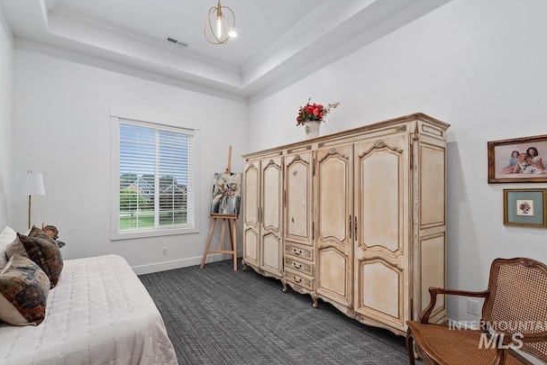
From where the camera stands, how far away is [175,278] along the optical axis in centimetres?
395

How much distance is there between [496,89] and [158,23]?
398 cm

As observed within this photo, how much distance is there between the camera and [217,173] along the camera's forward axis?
4874mm

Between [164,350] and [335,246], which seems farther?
[335,246]

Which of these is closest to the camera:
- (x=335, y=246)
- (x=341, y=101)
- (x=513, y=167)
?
(x=513, y=167)

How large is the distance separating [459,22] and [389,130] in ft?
4.12

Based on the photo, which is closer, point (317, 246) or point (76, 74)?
point (317, 246)

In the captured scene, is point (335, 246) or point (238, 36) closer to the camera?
point (335, 246)

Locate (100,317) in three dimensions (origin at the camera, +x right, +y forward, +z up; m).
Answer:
(-1.07, 1.62, -0.84)

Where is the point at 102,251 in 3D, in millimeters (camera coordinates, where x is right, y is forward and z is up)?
(-2519, 3841, -1021)

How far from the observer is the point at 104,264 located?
2710mm

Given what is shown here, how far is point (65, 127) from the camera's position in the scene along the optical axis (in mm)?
3600

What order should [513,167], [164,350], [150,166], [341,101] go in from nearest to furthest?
1. [164,350]
2. [513,167]
3. [341,101]
4. [150,166]

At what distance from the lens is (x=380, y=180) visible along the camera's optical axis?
7.93ft

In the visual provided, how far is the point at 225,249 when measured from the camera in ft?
16.5

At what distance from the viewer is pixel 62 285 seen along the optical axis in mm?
2144

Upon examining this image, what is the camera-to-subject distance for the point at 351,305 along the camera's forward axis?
2.61 metres

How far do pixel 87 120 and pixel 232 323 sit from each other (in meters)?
3.42

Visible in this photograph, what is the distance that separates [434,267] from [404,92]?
182cm

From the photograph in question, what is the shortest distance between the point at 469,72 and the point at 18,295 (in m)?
3.77

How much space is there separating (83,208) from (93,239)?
18.2 inches

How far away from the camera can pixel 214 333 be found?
8.12 ft

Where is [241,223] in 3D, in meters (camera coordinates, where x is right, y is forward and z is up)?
(-0.63, 5.23, -0.83)
